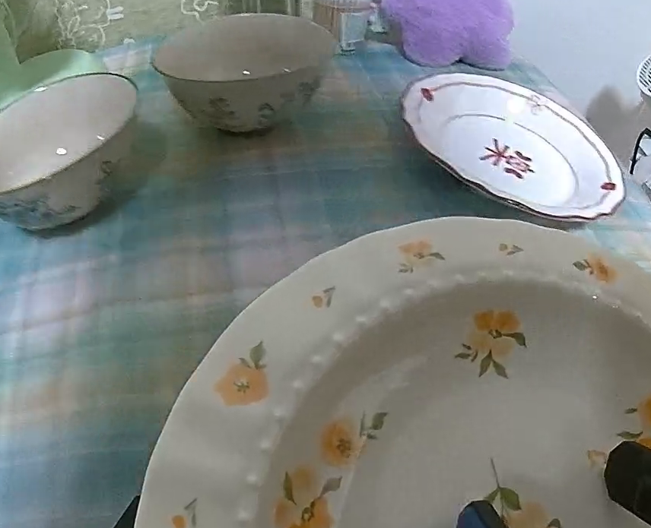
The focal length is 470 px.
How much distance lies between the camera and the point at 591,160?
0.330 metres

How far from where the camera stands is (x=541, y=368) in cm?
13.3

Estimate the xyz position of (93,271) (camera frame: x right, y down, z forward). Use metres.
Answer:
(-0.137, -0.001, 0.257)

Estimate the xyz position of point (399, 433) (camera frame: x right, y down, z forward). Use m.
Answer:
(0.021, 0.046, 0.120)

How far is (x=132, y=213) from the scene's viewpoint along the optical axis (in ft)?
0.946

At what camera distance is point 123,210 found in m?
0.290

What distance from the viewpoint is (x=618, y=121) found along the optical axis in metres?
0.700

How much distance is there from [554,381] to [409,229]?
0.066 m

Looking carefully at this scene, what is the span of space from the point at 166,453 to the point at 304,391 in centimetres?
3.4

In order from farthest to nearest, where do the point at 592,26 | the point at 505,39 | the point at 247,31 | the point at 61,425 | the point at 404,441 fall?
the point at 592,26
the point at 505,39
the point at 247,31
the point at 61,425
the point at 404,441

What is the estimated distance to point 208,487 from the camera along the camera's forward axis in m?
0.087

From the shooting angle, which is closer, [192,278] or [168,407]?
[168,407]

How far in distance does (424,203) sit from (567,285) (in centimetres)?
18.0

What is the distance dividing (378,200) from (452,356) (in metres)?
0.186

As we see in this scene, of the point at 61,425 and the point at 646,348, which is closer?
the point at 646,348

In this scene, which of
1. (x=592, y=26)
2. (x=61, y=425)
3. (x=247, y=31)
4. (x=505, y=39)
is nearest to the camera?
(x=61, y=425)

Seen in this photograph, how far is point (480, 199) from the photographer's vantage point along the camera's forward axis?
0.314 m

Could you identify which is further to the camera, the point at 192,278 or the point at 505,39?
the point at 505,39

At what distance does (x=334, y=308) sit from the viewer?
0.117 m

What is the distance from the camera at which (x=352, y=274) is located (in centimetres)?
12.4

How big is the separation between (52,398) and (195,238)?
12.4 centimetres

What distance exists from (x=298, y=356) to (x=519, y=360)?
71 millimetres

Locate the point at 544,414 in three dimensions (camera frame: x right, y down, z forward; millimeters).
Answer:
(68, 43, 128)
